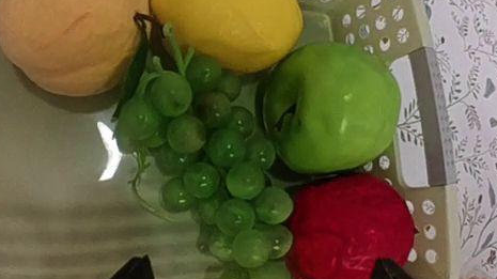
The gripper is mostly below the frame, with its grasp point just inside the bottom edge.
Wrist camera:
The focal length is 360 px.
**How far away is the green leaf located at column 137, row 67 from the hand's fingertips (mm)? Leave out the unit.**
105

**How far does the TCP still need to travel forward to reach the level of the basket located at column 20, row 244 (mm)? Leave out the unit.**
42

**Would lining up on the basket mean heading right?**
No

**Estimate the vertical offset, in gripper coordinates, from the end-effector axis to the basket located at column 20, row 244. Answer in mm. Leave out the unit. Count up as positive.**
-53

